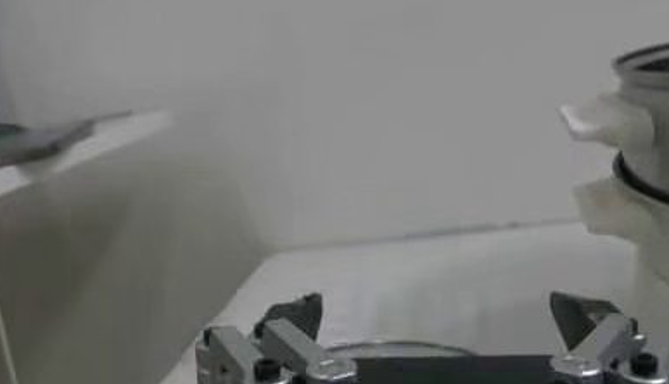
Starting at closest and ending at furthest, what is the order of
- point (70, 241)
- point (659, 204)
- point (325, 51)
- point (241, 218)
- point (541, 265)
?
point (659, 204), point (541, 265), point (325, 51), point (241, 218), point (70, 241)

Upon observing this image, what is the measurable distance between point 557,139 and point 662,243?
369 mm

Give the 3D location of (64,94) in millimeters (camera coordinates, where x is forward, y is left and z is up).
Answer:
(777, 345, 127)

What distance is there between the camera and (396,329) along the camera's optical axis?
0.522 metres

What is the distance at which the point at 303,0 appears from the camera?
0.676 m

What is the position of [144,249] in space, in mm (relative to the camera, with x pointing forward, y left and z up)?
(823, 257, -78)

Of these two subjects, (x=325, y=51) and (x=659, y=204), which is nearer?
(x=659, y=204)

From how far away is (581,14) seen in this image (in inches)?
24.01

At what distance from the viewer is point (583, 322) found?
192 millimetres

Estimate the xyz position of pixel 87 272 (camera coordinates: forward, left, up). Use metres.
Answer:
(0.852, 0.343, -0.112)

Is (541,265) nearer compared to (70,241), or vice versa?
(541,265)

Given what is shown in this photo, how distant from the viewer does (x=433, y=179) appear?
707mm

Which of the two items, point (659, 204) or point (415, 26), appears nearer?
point (659, 204)

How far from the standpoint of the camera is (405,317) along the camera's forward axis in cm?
54.0

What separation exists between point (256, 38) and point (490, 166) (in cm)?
32.6

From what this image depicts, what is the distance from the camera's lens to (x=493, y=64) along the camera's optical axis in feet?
2.130

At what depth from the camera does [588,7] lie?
606mm

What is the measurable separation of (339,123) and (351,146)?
3.2 cm

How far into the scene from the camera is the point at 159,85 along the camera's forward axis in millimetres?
746

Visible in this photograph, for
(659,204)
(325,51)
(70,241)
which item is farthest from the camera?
(70,241)

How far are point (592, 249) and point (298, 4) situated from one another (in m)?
0.441

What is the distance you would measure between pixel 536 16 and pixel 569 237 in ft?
0.850

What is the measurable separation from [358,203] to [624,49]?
372 mm
